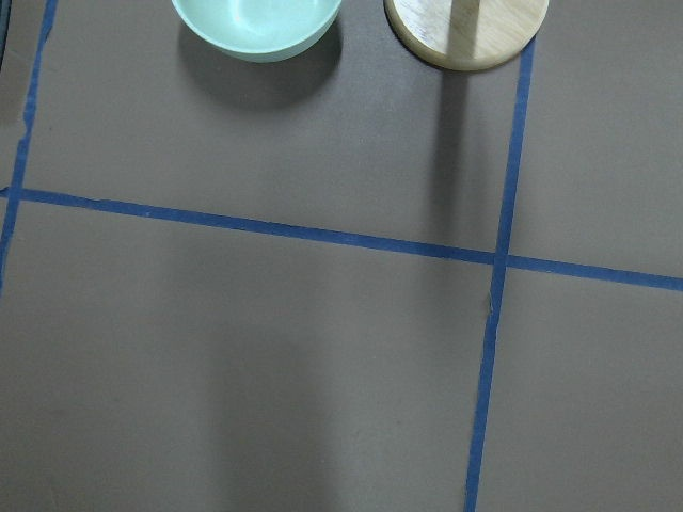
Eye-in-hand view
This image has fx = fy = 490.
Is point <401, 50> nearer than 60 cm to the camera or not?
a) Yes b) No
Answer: a) Yes
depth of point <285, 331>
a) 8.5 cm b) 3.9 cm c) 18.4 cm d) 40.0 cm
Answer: d) 40.0 cm
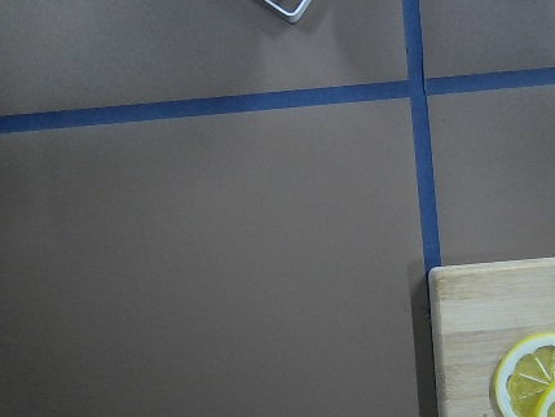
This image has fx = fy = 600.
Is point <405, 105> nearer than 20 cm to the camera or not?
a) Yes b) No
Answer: b) No
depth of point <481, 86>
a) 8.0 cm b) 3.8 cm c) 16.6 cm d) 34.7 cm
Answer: d) 34.7 cm
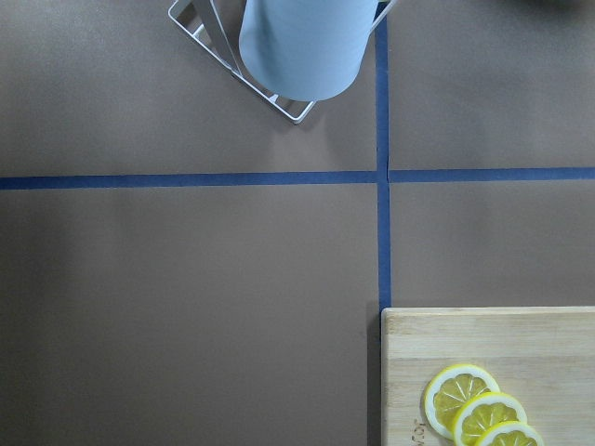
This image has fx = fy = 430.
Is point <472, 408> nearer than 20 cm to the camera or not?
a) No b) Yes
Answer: a) No
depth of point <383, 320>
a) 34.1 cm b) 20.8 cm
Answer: a) 34.1 cm
